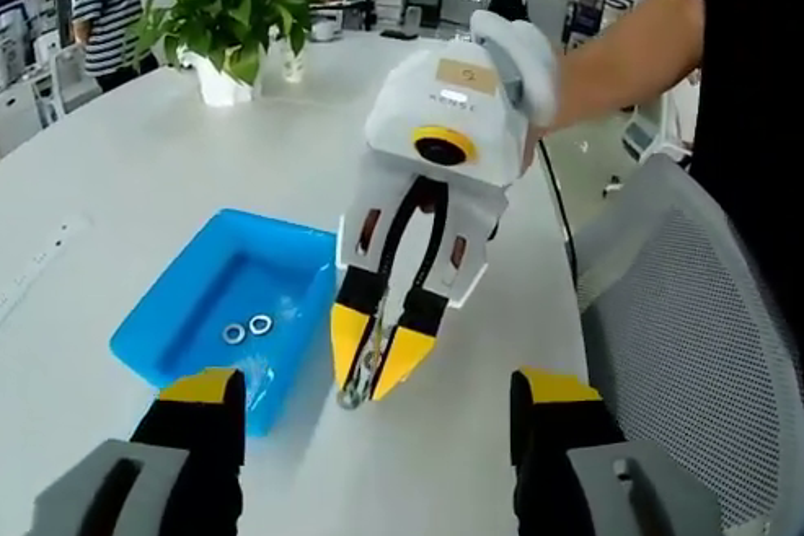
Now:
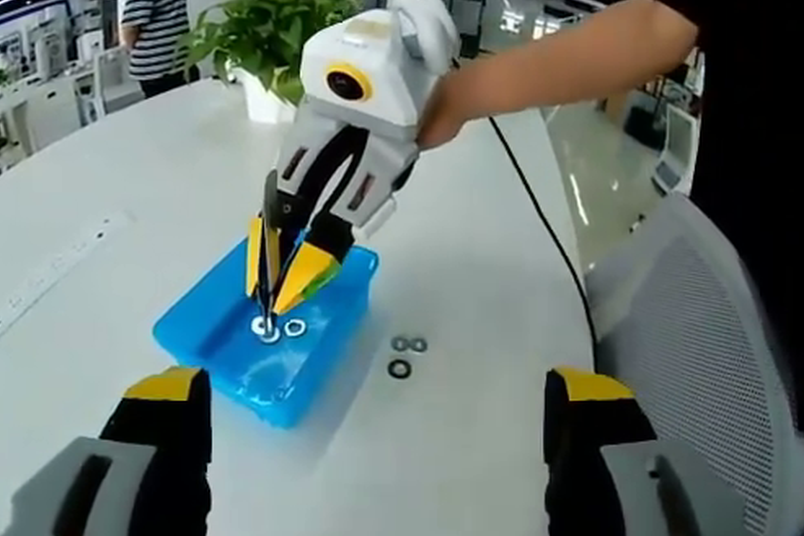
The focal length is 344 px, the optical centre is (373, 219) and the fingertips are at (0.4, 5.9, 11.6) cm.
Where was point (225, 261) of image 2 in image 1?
[180, 260]
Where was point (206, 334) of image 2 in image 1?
[167, 342]
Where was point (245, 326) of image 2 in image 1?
[209, 329]
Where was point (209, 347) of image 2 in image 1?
[172, 356]
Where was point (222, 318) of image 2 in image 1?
[183, 323]
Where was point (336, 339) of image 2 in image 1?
[304, 332]
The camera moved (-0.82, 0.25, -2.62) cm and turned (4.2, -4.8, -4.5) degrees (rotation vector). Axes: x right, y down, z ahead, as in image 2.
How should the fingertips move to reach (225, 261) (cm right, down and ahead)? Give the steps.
Match in image 1: (180, 260)
Lens distortion: too large to triangulate
Depth by eye ≈ 27.7 cm
Right of the camera ≈ -12.8 cm
Down from the camera ≈ 3.6 cm
From the fingertips = (right, down, depth) - fingertips = (-12.8, 3.6, 27.7) - (0.4, 5.9, 11.6) = (-13.2, -2.3, 16.1) cm
Is that point where the fingertips would close? no
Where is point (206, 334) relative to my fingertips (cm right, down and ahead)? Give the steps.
Match in image 1: (167, 342)
Lens distortion: too large to triangulate
Depth by eye ≈ 25.8 cm
Right of the camera ≈ -14.4 cm
Down from the camera ≈ 9.8 cm
From the fingertips = (right, down, depth) - fingertips = (-14.4, 9.8, 25.8) - (0.4, 5.9, 11.6) = (-14.8, 3.9, 14.2) cm
Is that point where the fingertips would close? no
